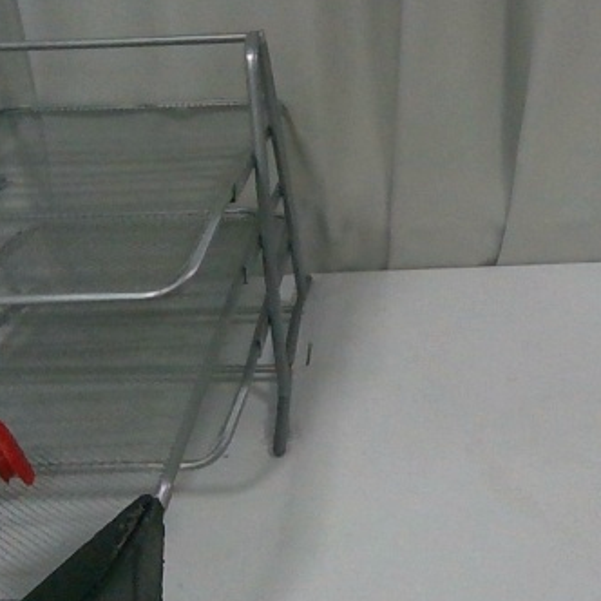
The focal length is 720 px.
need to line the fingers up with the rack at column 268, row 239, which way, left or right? left
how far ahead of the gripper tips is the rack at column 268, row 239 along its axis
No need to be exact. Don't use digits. forty-one centimetres
